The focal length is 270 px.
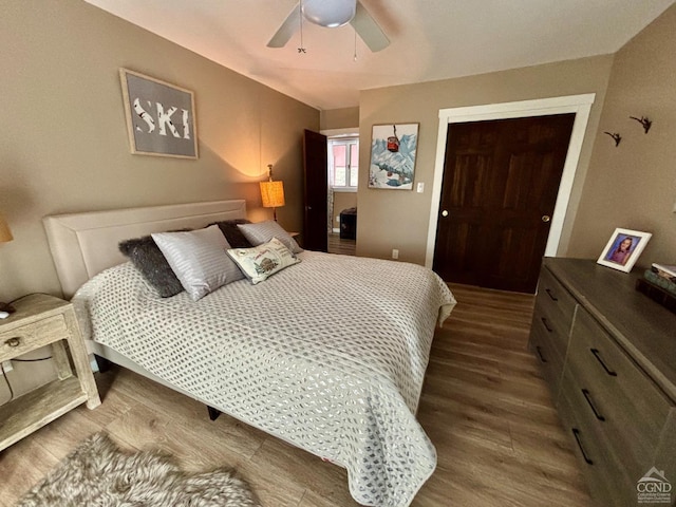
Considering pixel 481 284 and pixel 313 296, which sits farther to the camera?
pixel 481 284

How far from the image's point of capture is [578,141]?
2658mm

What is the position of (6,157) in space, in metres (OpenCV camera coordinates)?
(-1.79, -0.52, 1.47)

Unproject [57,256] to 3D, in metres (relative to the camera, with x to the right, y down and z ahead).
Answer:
(-1.70, 0.02, 1.64)

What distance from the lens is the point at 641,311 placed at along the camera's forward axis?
115 cm

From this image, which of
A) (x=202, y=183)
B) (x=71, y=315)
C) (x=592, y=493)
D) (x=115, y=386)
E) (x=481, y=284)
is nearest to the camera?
(x=592, y=493)

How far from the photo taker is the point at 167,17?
1.87 metres

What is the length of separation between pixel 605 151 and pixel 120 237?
3983 mm

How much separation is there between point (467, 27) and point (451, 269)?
245 centimetres

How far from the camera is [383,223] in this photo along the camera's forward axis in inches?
144

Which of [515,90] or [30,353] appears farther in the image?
[515,90]

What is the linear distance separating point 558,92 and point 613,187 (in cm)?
111

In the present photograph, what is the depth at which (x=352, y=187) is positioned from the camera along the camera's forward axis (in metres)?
6.59

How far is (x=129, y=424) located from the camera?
4.92 feet

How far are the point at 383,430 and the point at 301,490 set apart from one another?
56 centimetres

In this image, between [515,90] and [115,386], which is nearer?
[115,386]

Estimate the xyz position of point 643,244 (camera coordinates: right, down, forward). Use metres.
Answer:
(1.76, -0.05, 1.56)

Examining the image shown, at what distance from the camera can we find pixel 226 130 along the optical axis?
2.72m

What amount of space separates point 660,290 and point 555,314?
0.50m

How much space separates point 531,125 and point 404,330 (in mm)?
2819

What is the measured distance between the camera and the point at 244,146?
2963mm

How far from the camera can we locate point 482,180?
3100 mm

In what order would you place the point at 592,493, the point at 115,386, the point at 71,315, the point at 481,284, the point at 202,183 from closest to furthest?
1. the point at 592,493
2. the point at 71,315
3. the point at 115,386
4. the point at 202,183
5. the point at 481,284
